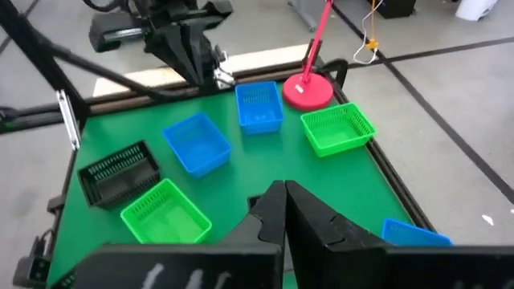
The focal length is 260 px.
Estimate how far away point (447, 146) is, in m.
1.676
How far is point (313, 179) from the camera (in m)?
0.600
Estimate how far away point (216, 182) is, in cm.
60.0
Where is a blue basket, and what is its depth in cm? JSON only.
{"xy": [198, 144], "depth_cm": 66.9}
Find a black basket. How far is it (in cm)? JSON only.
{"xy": [122, 176], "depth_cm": 61.2}
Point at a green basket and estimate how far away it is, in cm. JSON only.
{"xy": [338, 127], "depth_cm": 68.6}
